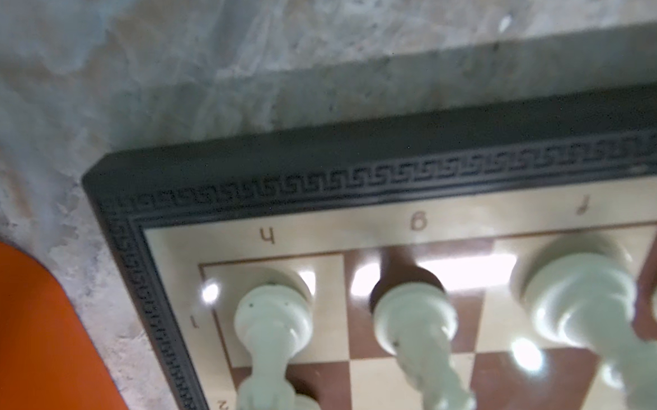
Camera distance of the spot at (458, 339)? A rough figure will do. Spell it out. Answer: nine centimetres
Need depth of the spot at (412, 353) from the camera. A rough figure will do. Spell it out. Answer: seven centimetres
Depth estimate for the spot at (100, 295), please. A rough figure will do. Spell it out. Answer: ten centimetres
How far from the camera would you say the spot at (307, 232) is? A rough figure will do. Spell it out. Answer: eight centimetres
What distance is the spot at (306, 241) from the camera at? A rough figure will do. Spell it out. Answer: eight centimetres
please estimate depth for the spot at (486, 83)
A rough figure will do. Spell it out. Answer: eight centimetres
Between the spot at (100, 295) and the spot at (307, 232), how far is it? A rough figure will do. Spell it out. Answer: seven centimetres
